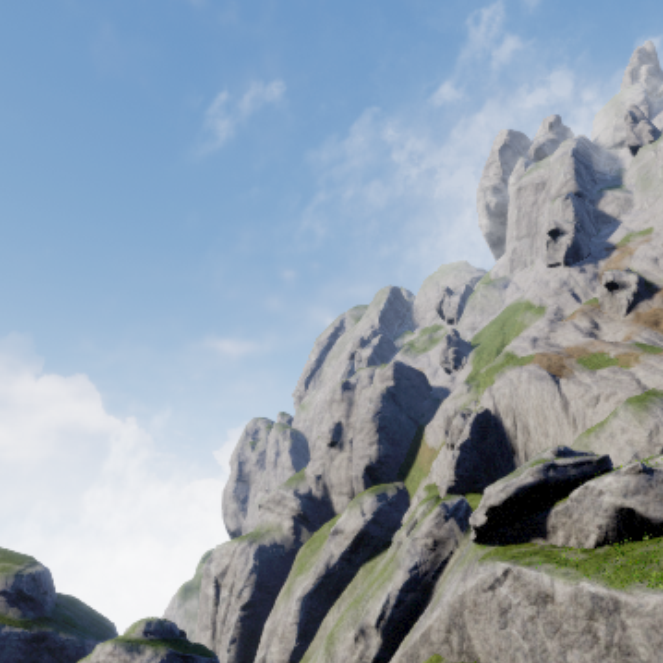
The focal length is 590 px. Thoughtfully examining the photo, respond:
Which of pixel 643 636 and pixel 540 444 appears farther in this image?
pixel 540 444

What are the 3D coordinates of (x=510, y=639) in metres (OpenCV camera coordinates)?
(10.01, 17.48, 33.00)

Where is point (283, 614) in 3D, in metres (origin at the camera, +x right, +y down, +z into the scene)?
(-5.45, 31.42, 63.55)

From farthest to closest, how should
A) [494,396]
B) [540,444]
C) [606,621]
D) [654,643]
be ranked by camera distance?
[494,396] → [540,444] → [606,621] → [654,643]

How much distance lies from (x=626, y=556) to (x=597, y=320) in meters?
51.2

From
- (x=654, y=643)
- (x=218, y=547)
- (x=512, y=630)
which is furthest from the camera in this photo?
(x=218, y=547)

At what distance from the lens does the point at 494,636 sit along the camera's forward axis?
34.0m

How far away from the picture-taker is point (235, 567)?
70889mm

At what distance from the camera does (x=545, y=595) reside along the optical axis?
3203 cm

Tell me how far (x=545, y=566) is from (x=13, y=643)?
45.2 meters

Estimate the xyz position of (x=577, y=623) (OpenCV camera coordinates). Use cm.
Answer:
(1247, 1501, 3015)

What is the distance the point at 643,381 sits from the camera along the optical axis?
5772 cm

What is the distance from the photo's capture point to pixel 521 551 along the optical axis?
121 feet

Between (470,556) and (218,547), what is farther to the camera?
(218,547)

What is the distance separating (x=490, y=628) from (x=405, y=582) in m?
14.2

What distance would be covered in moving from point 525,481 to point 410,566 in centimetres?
1573

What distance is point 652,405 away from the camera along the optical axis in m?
50.8

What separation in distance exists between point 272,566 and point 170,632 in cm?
3140

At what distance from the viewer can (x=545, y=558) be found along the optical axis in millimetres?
34640

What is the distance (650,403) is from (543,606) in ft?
85.4

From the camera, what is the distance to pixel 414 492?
7428 cm

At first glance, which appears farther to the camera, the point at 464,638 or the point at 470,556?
the point at 470,556

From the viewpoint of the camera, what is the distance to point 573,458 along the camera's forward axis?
3942 cm
